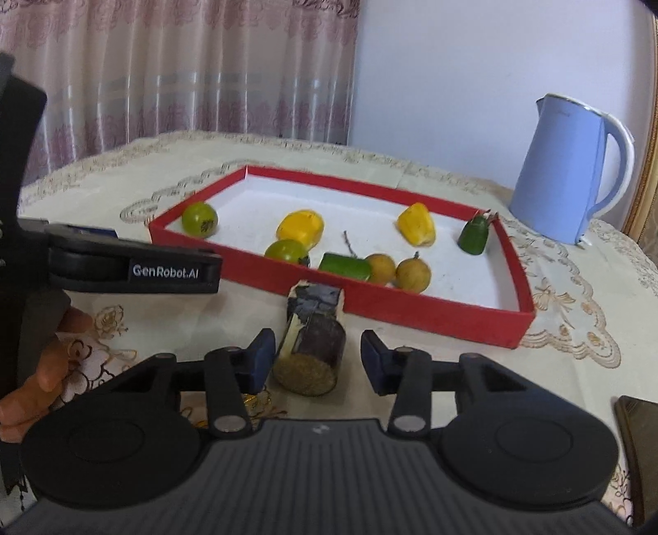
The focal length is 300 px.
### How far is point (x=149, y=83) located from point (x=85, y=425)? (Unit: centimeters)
108.3 cm

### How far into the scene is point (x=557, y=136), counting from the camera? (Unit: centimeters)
Roughly 33.9 cm.

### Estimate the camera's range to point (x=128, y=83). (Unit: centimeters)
Point (x=128, y=83) sits about 67.2 cm away.

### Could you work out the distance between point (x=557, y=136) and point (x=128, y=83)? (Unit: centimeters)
It's about 105.3 cm.

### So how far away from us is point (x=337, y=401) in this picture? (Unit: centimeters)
The camera is 15.5 cm from point (x=337, y=401).

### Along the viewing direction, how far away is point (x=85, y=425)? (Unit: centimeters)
Maybe 4.4 cm.

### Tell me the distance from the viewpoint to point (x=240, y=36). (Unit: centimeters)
Somewhere near 84.1 cm.

